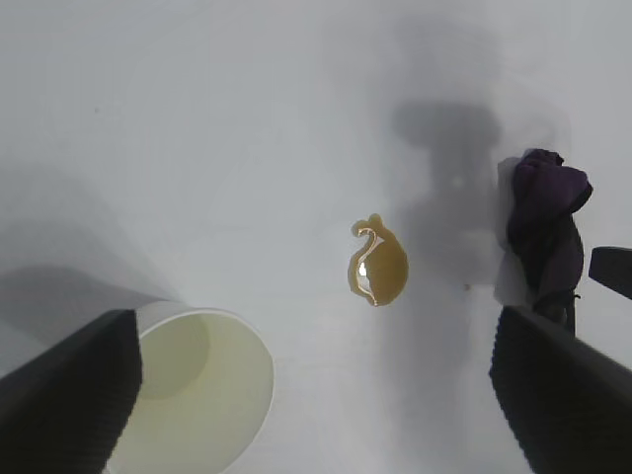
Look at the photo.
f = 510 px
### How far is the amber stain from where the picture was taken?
It's roughly 331 mm from the lens.

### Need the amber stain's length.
I'd put the amber stain at 59 mm.

